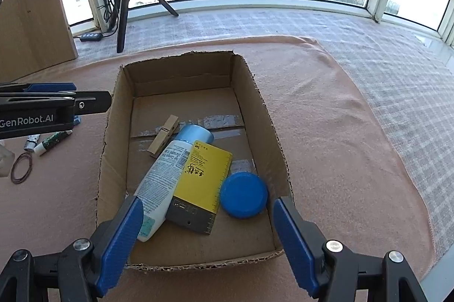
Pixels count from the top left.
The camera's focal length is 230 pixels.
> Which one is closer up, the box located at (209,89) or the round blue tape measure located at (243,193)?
The round blue tape measure.
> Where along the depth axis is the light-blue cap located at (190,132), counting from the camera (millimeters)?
260 mm.
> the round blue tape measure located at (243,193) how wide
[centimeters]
5 cm.
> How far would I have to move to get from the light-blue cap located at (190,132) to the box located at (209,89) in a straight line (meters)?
0.11 m.
